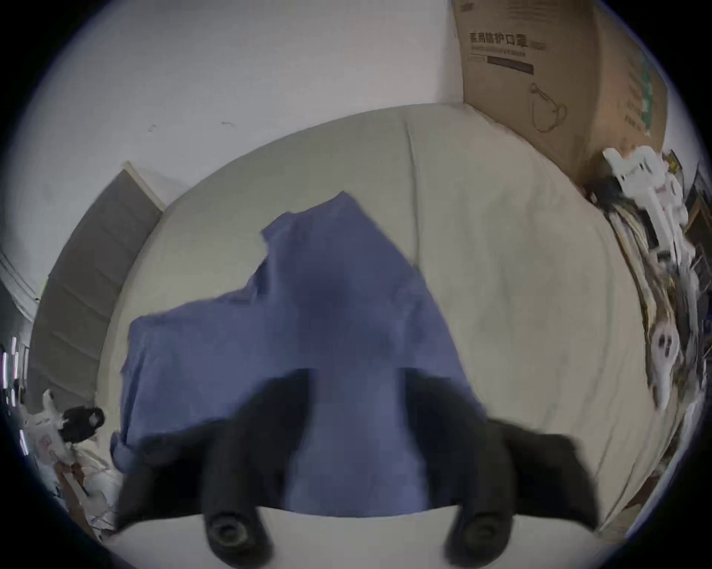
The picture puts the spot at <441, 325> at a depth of 19 cm.
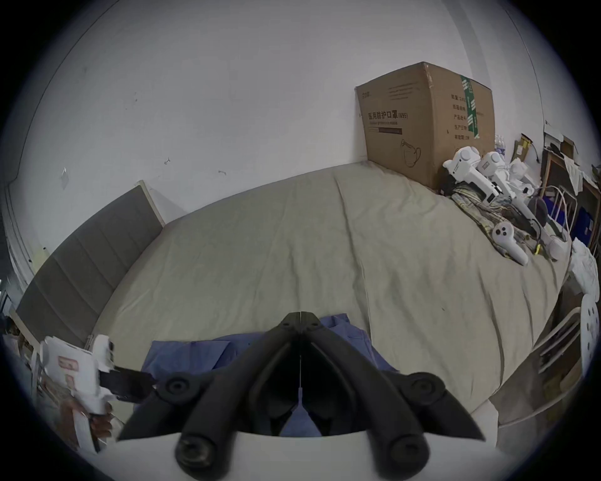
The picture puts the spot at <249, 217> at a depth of 68 cm.
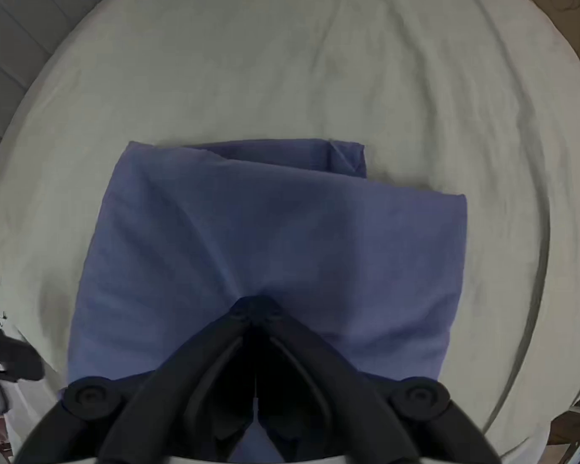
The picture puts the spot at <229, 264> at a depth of 13 cm.
